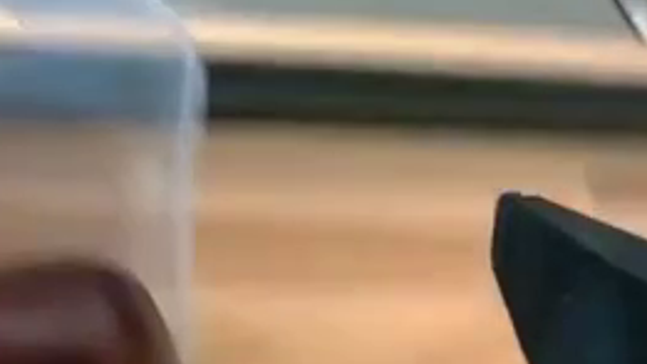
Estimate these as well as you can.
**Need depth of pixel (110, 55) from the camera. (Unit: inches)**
9.7in

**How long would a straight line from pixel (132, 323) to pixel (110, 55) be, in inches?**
4.0in

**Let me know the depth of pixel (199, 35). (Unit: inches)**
10.3in

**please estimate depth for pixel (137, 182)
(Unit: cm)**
25.1cm

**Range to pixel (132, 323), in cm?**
18.1cm

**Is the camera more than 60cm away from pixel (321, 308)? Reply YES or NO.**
NO

